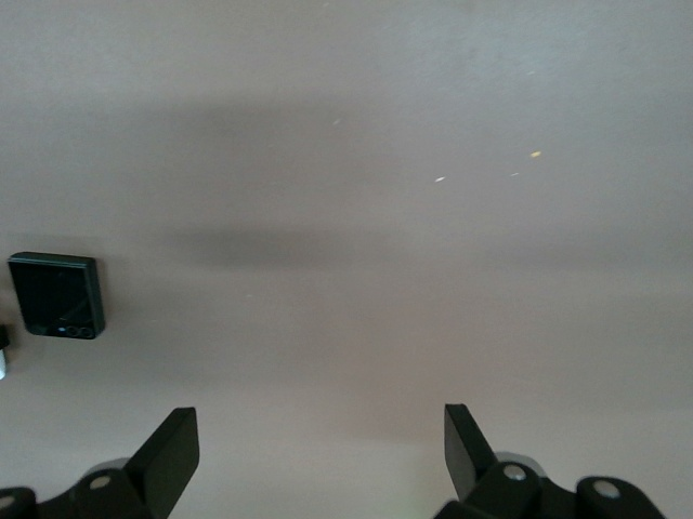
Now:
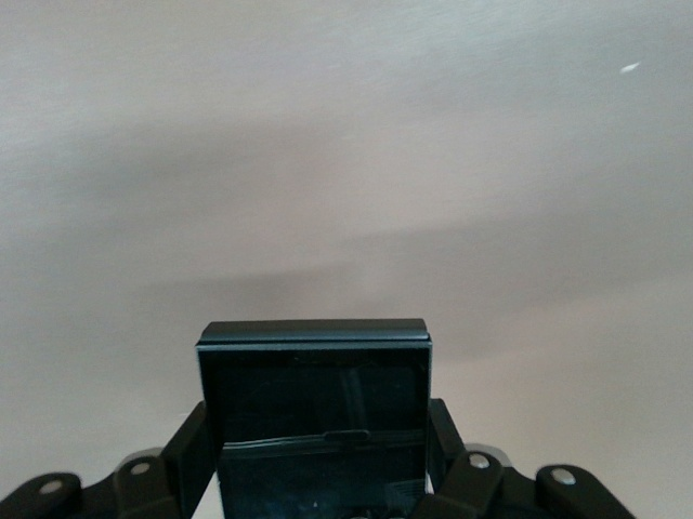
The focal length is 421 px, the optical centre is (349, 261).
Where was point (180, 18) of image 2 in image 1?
[195, 104]
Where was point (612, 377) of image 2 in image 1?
[424, 360]
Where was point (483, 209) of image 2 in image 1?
[347, 236]
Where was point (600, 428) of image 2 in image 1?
[415, 393]
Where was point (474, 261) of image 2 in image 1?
[340, 265]
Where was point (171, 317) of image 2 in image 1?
[160, 257]
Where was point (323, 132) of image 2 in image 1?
[261, 175]
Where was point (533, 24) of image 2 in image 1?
[384, 142]
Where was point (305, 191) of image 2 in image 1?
[247, 205]
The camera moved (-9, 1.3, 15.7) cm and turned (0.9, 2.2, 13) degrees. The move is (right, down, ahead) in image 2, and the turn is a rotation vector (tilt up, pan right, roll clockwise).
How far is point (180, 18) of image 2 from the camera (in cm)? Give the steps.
Match in image 1: (195, 104)
Lens distortion: small
Corrected for the turn = (195, 104) rotated by (-0.9, -2.2, -13) degrees = (146, 150)
Parallax in y = 150 - 18 = 132 px
Pixels from centre = 150 - 261 = -111 px
Depth = (focal length * move down - pixels from centre * move ahead) / parallax = (421 * 1.3 - (-111) * 15.7) / 132 = (547.3 - (-1742.7)) / 132 = 2290 / 132 = 17.3 cm
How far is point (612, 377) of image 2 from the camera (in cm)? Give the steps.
Match in image 1: (424, 360)
Lens distortion: small
Corrected for the turn = (424, 360) rotated by (-0.9, -2.2, -13) degrees = (429, 349)
Parallax in x = 429 - 612 = -183 px
Pixels from centre = 429 - 349 = 80 px
Depth = (focal length * move right - pixels from centre * move ahead) / parallax = (421 * (-9) - 80 * 15.7) / (-183) = (-3789 - 1256) / (-183) = -5045 / (-183) = 27.6 cm
